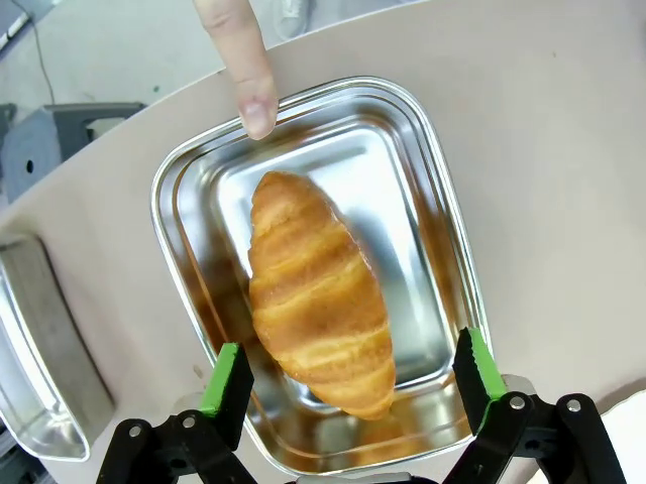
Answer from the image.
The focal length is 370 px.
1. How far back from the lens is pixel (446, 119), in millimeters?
184 millimeters
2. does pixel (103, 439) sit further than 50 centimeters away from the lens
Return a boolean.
False
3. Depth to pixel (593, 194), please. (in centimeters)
18.1 centimeters
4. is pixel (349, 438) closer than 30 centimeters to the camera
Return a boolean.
True
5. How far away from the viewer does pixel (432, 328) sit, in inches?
8.1 inches
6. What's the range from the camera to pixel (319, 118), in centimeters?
16.2 centimeters
